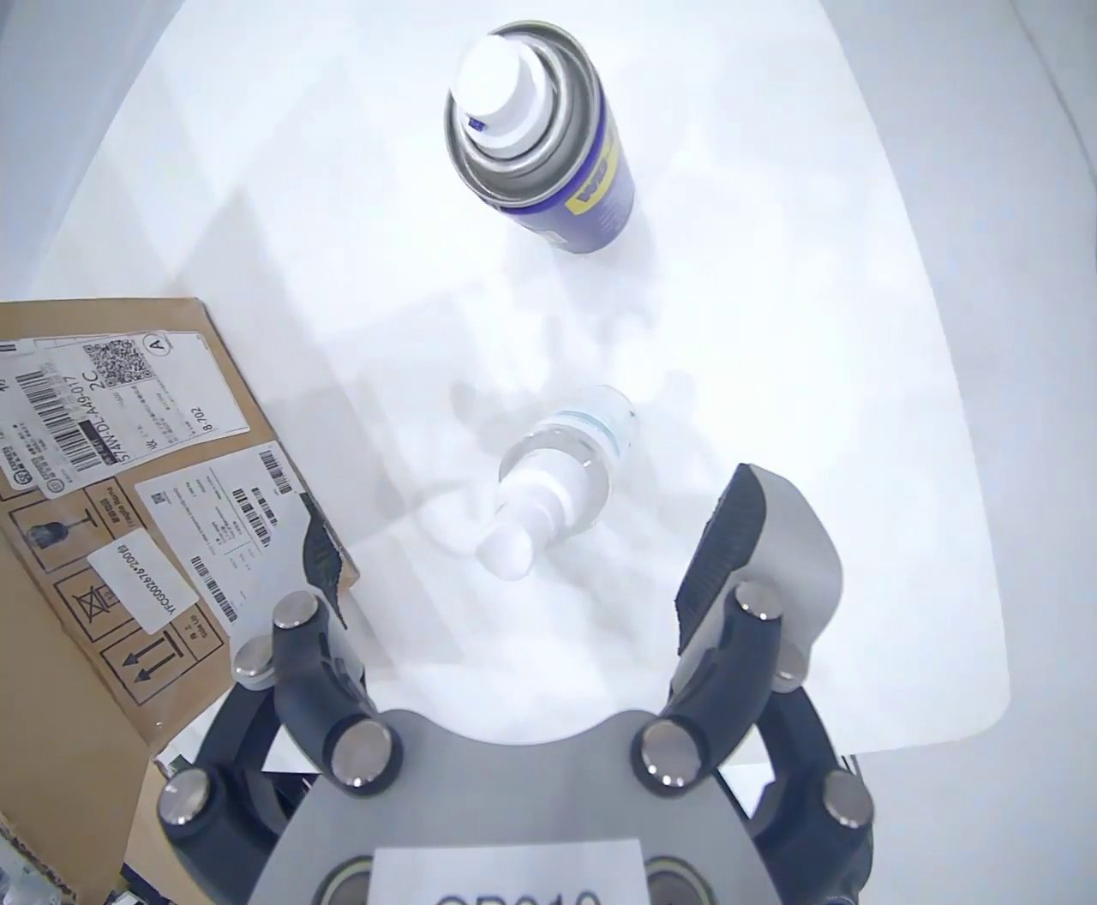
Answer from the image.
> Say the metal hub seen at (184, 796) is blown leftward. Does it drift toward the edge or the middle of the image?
the edge
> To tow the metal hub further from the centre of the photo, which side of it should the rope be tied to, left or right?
left
